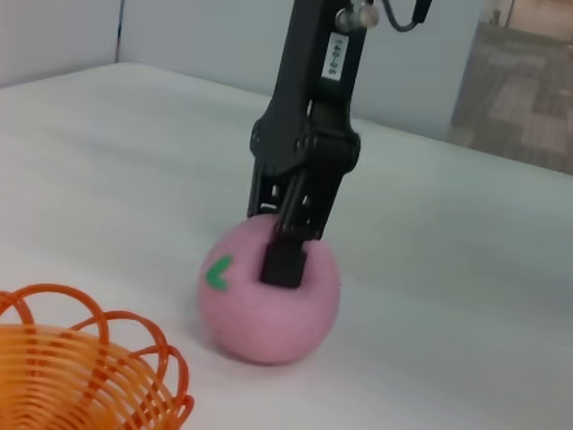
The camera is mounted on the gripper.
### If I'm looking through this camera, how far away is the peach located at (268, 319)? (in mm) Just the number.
356

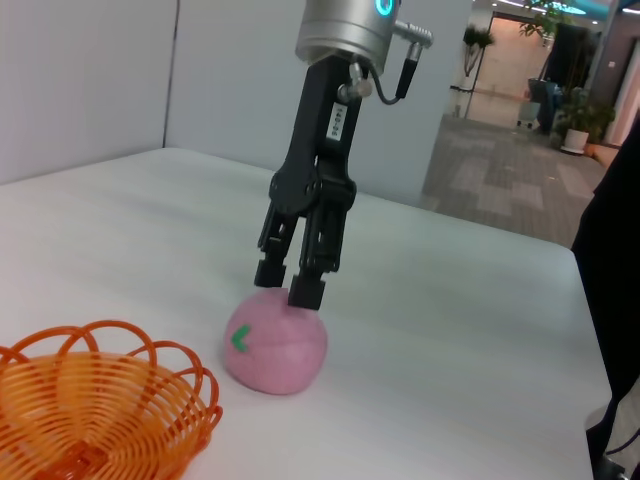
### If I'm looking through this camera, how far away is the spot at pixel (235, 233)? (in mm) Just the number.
618

